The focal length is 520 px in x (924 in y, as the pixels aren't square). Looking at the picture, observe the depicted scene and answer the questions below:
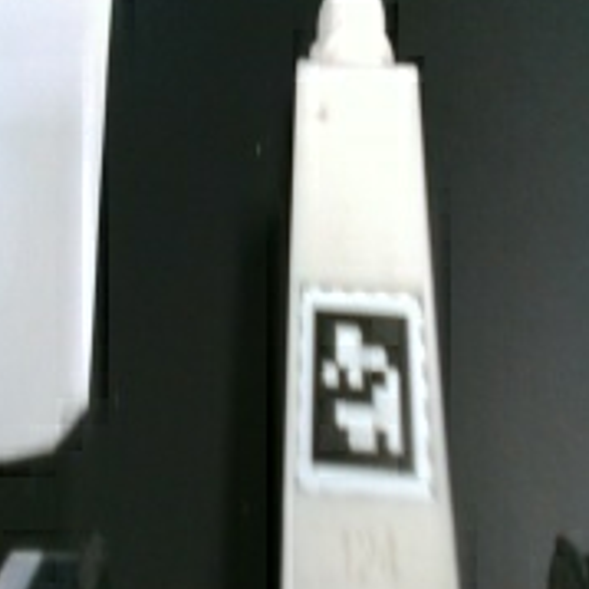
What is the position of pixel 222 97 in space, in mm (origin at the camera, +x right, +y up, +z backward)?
(-24, 36, -171)

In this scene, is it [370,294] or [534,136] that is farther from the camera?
[534,136]

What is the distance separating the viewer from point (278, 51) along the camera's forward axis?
0.18 meters

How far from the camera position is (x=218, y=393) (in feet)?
0.45

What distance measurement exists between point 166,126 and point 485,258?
0.10 meters

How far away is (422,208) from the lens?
4.53 inches

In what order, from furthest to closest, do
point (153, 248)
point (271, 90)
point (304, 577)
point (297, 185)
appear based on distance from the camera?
point (271, 90)
point (153, 248)
point (297, 185)
point (304, 577)

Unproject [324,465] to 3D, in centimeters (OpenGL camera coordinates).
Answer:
(0.5, -1.8, -9.5)

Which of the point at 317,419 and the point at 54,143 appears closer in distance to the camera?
the point at 317,419

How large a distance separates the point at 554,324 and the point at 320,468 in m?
0.08

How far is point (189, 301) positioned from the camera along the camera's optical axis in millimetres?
145

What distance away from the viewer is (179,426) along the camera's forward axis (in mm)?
133

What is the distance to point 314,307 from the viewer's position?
0.351 feet

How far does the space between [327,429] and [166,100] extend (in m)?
0.10

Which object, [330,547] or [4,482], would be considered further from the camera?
[4,482]

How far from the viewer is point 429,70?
0.17m

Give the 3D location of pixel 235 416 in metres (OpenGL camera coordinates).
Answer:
(-0.015, -0.018, -0.133)

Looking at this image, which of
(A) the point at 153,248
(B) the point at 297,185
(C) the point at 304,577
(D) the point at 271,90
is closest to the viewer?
(C) the point at 304,577

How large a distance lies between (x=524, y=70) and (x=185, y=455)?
13.0cm

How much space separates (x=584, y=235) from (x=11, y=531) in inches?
6.27

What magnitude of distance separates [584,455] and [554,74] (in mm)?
79

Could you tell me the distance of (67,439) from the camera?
13.2 cm

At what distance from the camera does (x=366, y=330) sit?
105 millimetres
